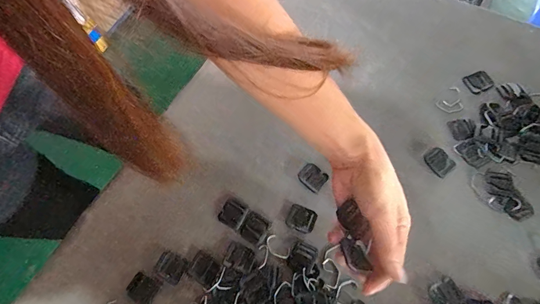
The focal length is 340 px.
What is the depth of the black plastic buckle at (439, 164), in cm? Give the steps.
Edges: (428, 150), (449, 173)
Physical size ≈ 4.0 cm
Apparent size = √((449 − 428)² + (173 − 150)²) = 31 px
Distance from the camera = focal length × physical size ÷ apparent size = 340 × 4.0 ÷ 31 = 43.9 cm
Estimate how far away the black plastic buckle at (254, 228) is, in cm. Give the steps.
Edges: (261, 215), (247, 241)
Physical size ≈ 3.6 cm
Apparent size = √((261 − 247)² + (241 − 215)²) = 30 px
Distance from the camera = focal length × physical size ÷ apparent size = 340 × 3.6 ÷ 30 = 40.8 cm
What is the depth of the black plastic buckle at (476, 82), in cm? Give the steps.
Edges: (466, 87), (490, 76)
Physical size ≈ 3.8 cm
Apparent size = √((490 − 466)² + (87 − 76)²) = 26 px
Distance from the camera = focal length × physical size ÷ apparent size = 340 × 3.8 ÷ 26 = 49.7 cm
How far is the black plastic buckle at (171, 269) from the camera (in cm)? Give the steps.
Edges: (159, 257), (185, 272)
Physical size ≈ 3.6 cm
Apparent size = √((185 − 159)² + (272 − 257)²) = 30 px
Distance from the camera = focal length × physical size ÷ apparent size = 340 × 3.6 ÷ 30 = 40.8 cm
